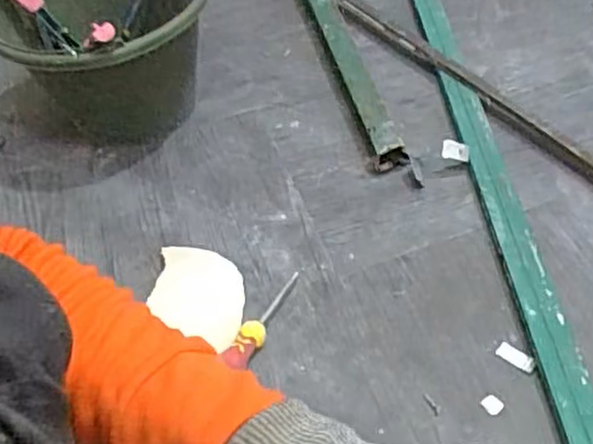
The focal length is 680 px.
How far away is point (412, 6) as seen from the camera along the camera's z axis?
1.054 metres

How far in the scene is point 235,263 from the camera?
749 mm

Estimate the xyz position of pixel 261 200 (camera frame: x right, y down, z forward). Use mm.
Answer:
(-40, -27, 810)

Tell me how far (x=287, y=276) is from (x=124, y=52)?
29.3 cm

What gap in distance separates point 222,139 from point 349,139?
0.165 metres

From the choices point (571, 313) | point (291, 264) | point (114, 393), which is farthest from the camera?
point (291, 264)

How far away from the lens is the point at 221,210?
0.804m

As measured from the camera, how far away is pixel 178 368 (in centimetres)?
33.1

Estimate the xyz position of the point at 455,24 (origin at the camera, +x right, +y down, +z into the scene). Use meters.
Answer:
(0.238, -0.298, 0.995)

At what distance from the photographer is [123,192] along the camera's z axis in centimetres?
84.8

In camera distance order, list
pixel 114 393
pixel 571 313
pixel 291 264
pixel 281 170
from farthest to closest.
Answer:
1. pixel 281 170
2. pixel 291 264
3. pixel 571 313
4. pixel 114 393

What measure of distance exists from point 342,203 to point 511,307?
229 mm

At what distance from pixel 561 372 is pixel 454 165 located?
0.932 ft

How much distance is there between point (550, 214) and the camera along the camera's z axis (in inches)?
29.31

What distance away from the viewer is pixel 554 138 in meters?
0.781

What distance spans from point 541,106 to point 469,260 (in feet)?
0.913

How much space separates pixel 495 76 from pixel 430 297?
0.385 m

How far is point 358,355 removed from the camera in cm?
66.1

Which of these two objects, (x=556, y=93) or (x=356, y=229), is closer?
(x=356, y=229)

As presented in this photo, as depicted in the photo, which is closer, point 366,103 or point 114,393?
point 114,393

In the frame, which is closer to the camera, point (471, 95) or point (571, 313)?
point (571, 313)

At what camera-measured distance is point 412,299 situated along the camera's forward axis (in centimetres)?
68.6

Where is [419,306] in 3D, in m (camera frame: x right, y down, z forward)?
(0.124, 0.085, 0.680)
